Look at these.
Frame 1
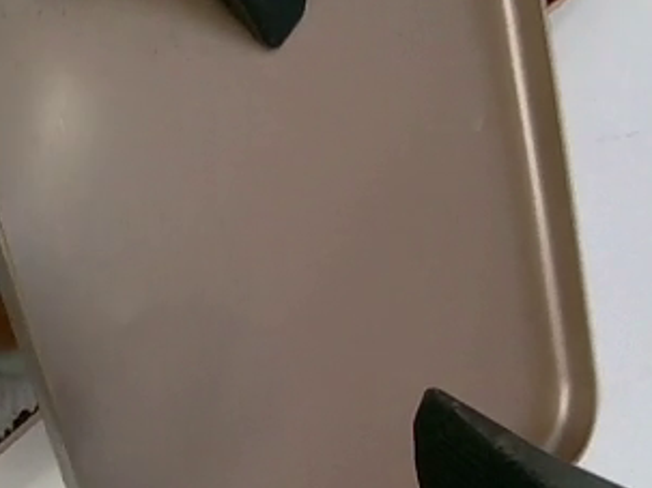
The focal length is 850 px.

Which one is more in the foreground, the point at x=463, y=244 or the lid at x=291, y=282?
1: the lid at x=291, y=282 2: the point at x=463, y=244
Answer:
1
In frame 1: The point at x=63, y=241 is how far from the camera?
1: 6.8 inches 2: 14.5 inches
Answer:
1
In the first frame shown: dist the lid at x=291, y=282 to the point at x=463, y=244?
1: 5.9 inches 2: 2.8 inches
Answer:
2
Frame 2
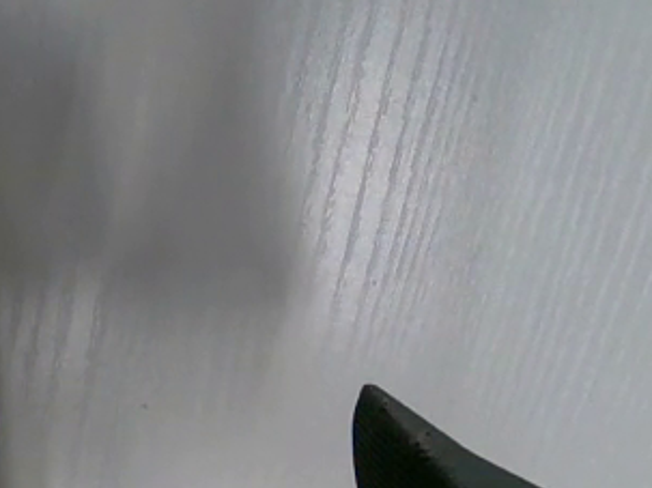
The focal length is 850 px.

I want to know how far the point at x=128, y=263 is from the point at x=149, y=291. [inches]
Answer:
0.3 inches
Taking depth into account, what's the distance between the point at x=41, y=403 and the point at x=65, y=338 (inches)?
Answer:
0.7 inches
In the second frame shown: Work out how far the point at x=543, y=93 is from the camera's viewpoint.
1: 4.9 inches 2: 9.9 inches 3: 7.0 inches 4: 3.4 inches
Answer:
3
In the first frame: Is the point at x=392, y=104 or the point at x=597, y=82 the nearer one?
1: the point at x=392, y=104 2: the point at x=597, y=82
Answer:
1
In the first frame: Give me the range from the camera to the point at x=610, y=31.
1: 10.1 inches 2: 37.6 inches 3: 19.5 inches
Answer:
3
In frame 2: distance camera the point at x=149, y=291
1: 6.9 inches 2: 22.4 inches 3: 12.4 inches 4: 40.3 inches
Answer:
1
